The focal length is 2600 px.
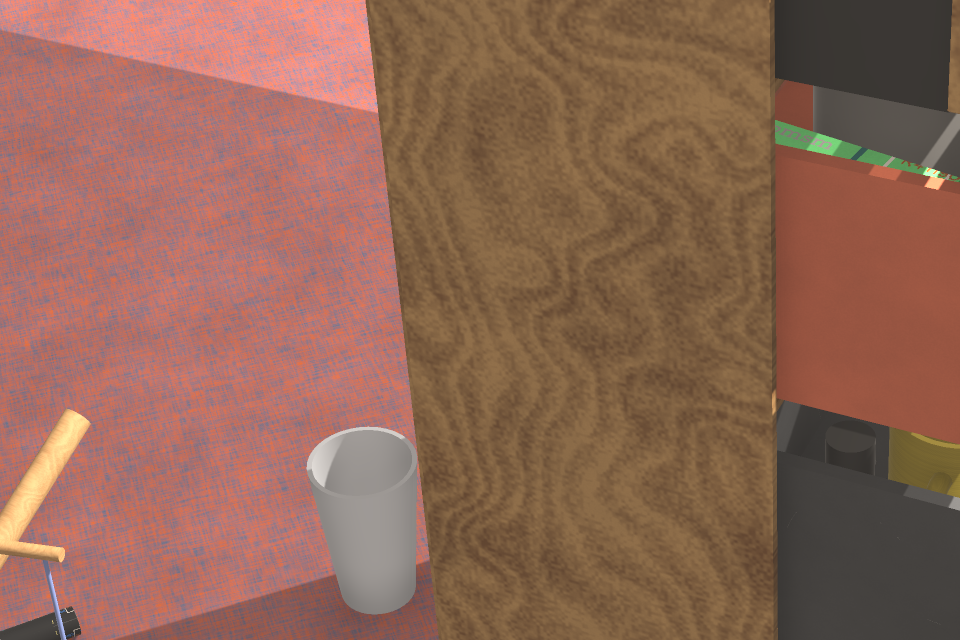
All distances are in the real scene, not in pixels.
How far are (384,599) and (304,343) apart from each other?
0.280 meters

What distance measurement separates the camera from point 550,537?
1279mm

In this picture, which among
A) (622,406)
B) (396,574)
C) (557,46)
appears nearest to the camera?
(557,46)

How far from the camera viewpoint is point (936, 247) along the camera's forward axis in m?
1.078

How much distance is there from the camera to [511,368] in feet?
4.011

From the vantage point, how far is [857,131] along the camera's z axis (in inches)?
49.81

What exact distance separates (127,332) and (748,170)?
0.816 meters

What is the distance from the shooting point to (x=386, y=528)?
1.526 metres

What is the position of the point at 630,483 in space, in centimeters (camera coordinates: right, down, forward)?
(7.1, 7.7, 123.1)

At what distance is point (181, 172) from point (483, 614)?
72.4 centimetres

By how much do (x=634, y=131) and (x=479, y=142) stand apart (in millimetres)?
80

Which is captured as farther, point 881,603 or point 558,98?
point 881,603

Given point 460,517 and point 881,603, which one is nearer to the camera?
point 881,603

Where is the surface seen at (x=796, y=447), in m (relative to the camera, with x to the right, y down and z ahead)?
(0.168, 0.068, 1.379)

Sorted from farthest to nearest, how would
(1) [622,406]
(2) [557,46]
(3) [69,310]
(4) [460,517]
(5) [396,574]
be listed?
(3) [69,310], (5) [396,574], (4) [460,517], (1) [622,406], (2) [557,46]

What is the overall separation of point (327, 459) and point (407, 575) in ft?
0.282

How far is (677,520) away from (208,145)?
0.857 meters

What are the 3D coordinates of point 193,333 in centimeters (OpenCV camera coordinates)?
(-19.9, 0.9, 181.1)

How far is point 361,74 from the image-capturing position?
2.065 m

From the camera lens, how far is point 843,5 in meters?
1.030

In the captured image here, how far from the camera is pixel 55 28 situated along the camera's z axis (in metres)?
2.157

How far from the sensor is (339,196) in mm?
1931
